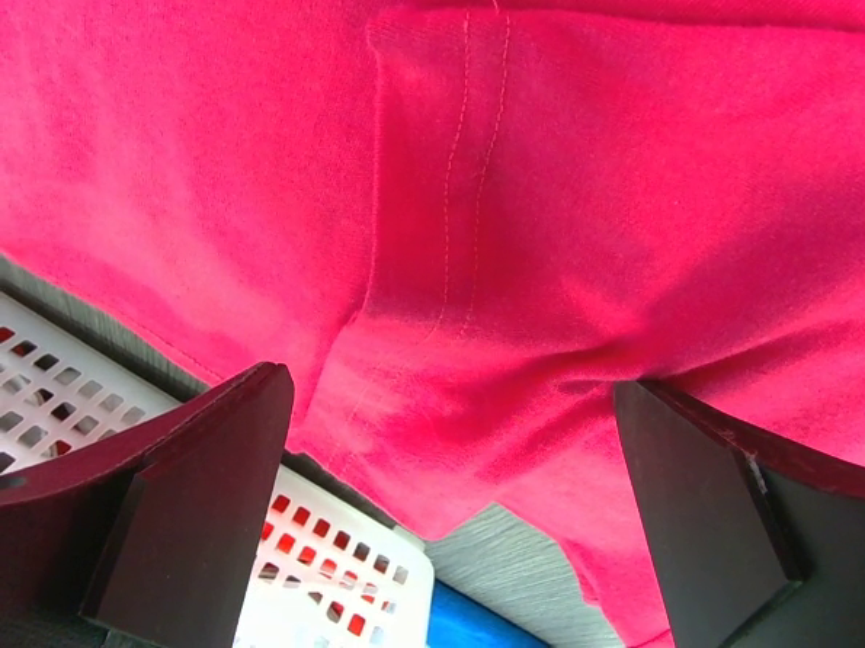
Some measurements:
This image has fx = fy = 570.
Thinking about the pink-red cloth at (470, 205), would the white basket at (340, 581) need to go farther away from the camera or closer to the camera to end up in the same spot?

closer

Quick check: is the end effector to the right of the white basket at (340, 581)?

yes

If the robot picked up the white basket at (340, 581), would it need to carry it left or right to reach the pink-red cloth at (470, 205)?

right

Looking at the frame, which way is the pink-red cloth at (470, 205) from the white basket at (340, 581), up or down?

up

